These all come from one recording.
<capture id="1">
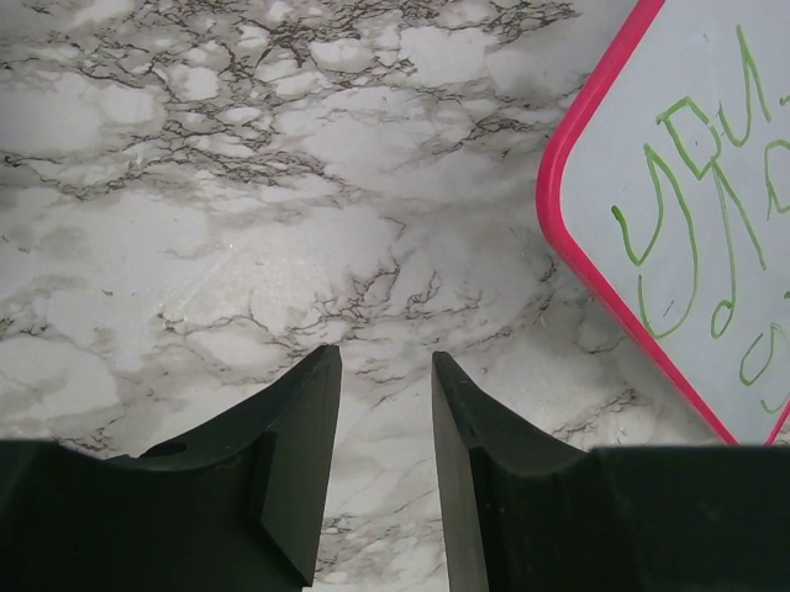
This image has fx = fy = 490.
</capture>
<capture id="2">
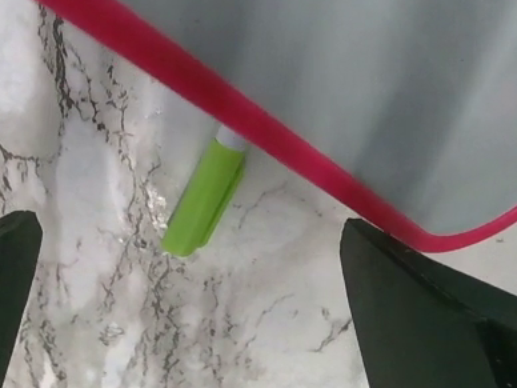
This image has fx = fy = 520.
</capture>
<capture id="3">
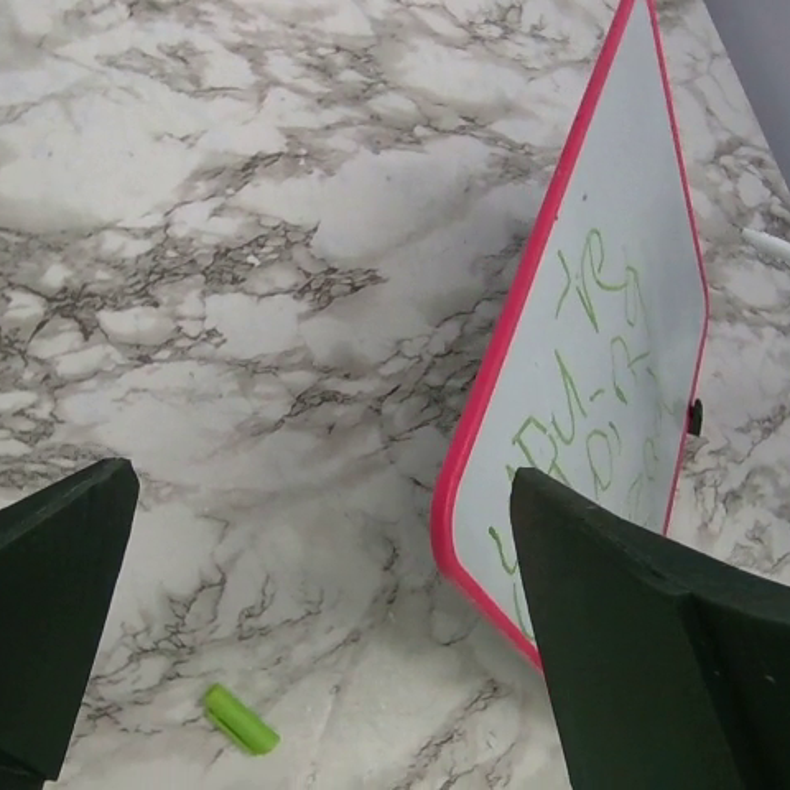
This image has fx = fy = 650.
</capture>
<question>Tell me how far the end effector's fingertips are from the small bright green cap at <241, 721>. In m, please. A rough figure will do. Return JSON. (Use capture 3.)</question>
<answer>{"estimate_m": 0.21}</answer>
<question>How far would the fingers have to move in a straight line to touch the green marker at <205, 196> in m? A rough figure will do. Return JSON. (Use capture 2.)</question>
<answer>{"estimate_m": 0.02}</answer>
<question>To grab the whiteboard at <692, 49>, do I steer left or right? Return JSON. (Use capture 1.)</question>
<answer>{"estimate": "right"}</answer>
